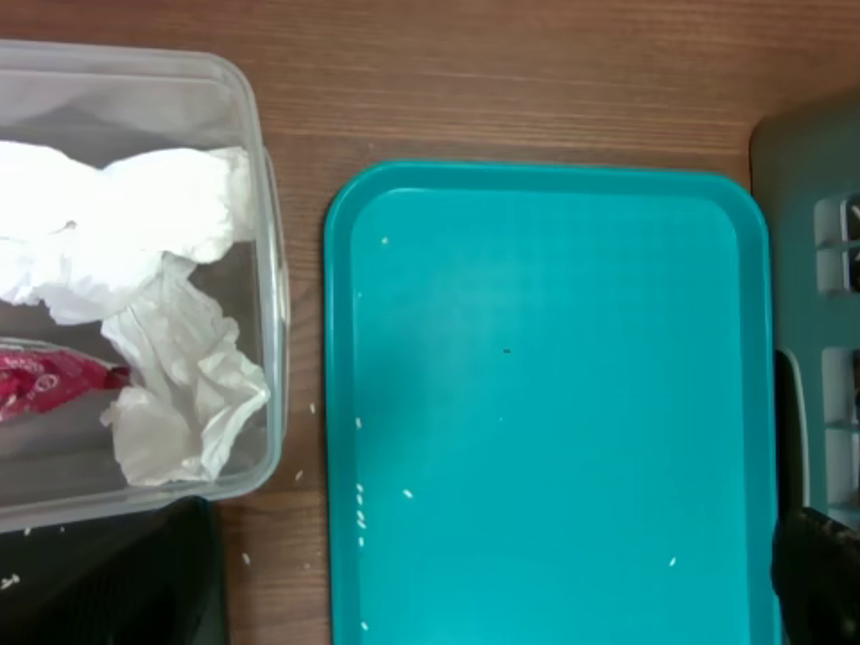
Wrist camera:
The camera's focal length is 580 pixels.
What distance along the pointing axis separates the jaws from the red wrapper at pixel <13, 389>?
13.6 cm
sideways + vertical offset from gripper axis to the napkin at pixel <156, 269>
left by 17.4 cm and down by 3.2 cm
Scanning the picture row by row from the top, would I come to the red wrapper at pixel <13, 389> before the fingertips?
yes
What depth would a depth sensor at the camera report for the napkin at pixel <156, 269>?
29.5 cm
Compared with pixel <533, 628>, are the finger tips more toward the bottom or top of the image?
top
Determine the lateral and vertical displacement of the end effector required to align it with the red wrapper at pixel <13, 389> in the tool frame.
left by 20.5 cm and down by 6.0 cm
